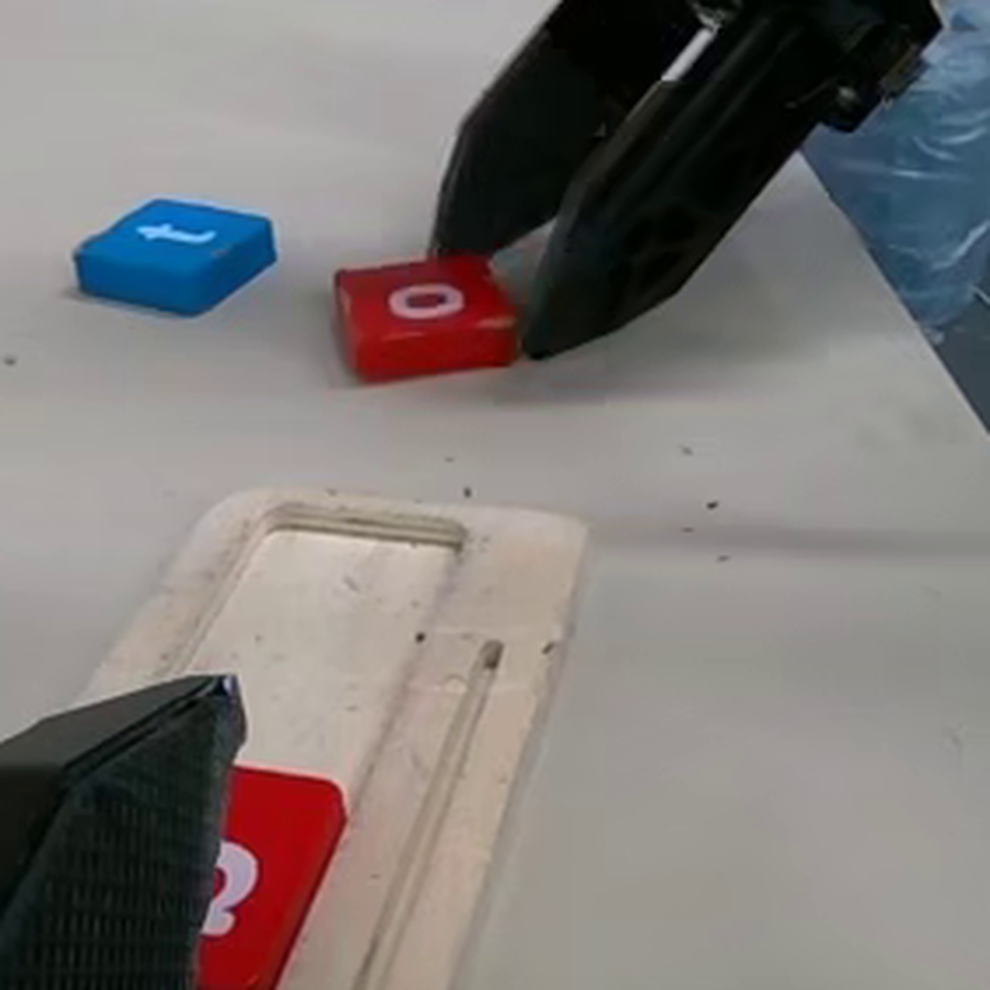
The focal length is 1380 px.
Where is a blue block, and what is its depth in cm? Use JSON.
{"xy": [173, 257], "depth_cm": 26.1}
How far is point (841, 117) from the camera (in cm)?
25.5
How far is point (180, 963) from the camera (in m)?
0.092
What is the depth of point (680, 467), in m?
0.222
